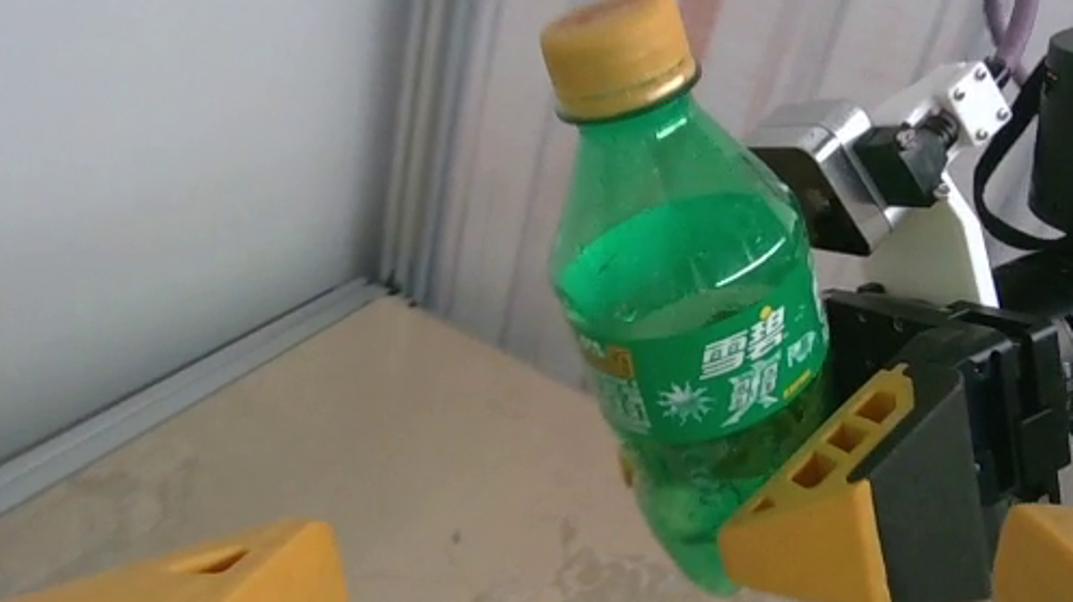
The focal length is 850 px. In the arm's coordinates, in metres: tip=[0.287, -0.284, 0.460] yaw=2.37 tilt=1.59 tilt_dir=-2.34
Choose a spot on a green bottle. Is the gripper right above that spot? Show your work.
Green bottle: pixel (685, 279)
Spot straight below the gripper: below the picture
Offset right in the picture ≈ 0.008 m
Offset up in the picture ≈ 0.090 m
Picture right, in the arm's axes = (cos(yaw), sin(yaw)) = (cos(2.37), sin(2.37)) = (-0.717, 0.697)
Picture up, in the arm's axes = (-sin(yaw), cos(yaw)) = (-0.697, -0.717)
Move = offset right × picture right + offset up × picture up = 0.008 × (-0.717, 0.697) + 0.090 × (-0.697, -0.717) = (-0.068, -0.059) m
Target = tip + move = (0.287, -0.284) + (-0.068, -0.059) = (0.219, -0.343) m
Length of the move = √((-0.068)² + (-0.059)²) = 0.090 m
Lined up (within 0.02 m)? 0.090 ≥ 0.02, so no
